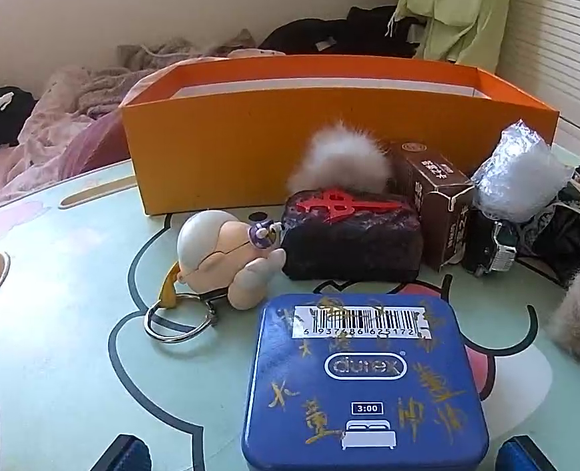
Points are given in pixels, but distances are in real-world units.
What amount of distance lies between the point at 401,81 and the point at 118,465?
0.345m

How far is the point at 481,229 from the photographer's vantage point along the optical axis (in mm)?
189

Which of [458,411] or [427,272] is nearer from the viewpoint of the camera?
[458,411]

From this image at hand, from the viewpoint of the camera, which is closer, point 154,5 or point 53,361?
point 53,361

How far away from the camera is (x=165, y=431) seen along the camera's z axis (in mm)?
129

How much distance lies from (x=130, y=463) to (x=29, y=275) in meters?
0.146

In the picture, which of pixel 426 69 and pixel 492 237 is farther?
pixel 426 69

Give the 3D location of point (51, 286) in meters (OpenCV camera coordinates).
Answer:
(-0.124, 0.020, 0.188)

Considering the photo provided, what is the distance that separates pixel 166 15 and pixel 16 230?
1.182 metres

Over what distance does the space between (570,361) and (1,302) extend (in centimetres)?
28.4

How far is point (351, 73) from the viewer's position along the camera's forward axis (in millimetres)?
338

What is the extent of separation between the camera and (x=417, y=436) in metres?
0.098

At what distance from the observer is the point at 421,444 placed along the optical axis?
9.6 cm

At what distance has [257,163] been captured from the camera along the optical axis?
0.241 metres

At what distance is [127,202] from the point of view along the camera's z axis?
0.856 feet

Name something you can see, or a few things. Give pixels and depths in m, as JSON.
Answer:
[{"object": "blue tin", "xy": [364, 393], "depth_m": 0.111}]

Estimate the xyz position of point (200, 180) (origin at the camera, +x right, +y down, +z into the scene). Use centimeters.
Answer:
(-5.3, -3.4, 24.3)

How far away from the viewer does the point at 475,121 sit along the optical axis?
0.230m
